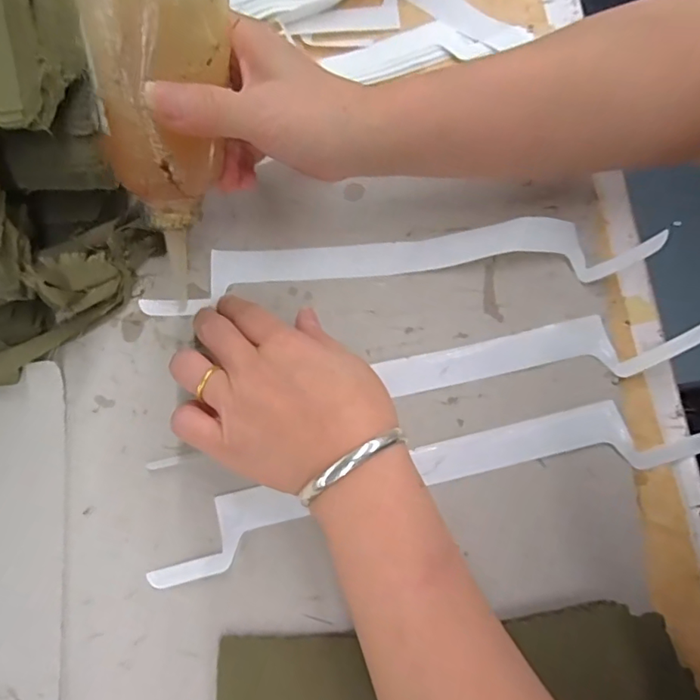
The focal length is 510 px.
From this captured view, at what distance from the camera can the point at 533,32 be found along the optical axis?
0.38 meters

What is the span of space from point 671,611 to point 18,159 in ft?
1.37

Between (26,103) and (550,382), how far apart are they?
304mm

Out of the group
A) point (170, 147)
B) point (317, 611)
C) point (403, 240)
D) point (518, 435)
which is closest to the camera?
point (170, 147)

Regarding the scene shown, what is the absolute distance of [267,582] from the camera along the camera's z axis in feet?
0.89

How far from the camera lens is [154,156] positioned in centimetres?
24.1

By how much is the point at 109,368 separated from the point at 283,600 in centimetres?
17.2

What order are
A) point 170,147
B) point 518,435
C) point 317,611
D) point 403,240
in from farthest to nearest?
point 403,240 > point 518,435 > point 317,611 > point 170,147

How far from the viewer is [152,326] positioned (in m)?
0.31

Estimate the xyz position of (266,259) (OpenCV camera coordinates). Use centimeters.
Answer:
(-5.4, -5.8, 33.0)

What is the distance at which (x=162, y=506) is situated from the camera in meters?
0.28

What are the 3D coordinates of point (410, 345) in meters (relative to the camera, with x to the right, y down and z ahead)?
(0.036, -0.002, 0.315)

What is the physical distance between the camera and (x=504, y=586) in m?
0.28

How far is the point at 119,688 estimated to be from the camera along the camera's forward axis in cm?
25.1

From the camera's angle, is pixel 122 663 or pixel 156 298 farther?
pixel 156 298

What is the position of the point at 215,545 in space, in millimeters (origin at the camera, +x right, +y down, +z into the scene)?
(-75, 109, 273)

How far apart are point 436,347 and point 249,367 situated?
0.396ft

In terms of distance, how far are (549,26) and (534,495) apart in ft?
1.05

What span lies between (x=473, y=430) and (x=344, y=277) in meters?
0.12

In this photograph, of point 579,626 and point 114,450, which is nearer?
point 579,626

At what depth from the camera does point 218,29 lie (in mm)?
230

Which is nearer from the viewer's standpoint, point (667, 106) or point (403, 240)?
point (667, 106)

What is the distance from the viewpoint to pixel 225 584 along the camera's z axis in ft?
0.87
